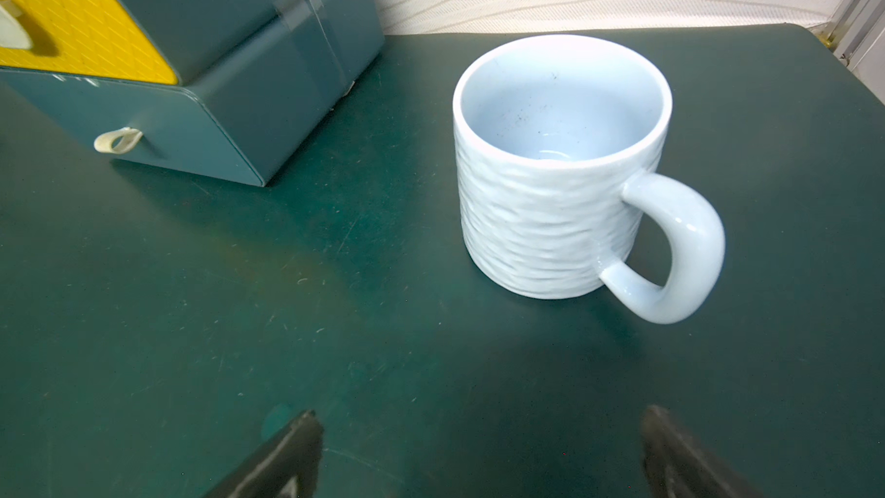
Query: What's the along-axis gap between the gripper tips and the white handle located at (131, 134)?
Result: 0.183 m or so.
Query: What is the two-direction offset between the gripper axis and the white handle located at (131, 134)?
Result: Move 0.252 m to the left and 0.049 m up.
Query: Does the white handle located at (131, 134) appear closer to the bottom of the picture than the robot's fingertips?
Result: No.
